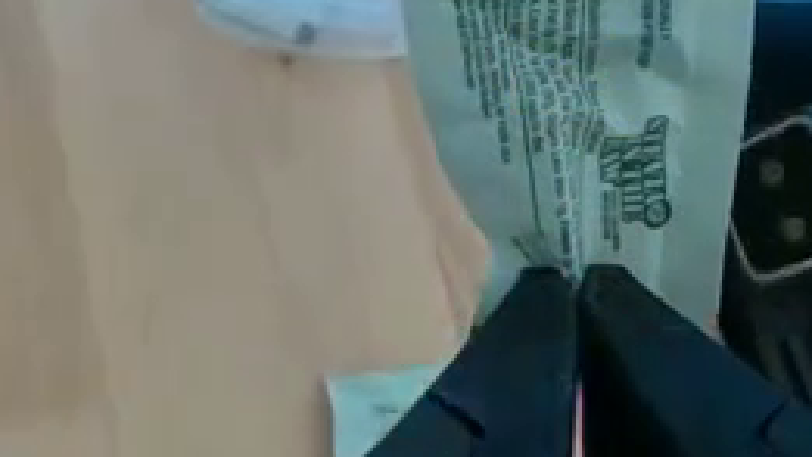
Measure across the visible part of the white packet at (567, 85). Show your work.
True size: about 3.4 cm
Opposite edges: (418, 85), (745, 85)
Size in the image = 745 - 418 = 327 px
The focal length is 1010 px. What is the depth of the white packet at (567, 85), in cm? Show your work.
Distance from the camera = focal length * true size / size in the image = 1010 * 3.4 / 327 = 10.5 cm
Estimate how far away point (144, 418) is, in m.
0.238
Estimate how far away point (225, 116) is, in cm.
28.0
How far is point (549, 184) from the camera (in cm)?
10.6
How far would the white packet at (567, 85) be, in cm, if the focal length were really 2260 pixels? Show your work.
Distance from the camera = focal length * true size / size in the image = 2260 * 3.4 / 327 = 23.5 cm
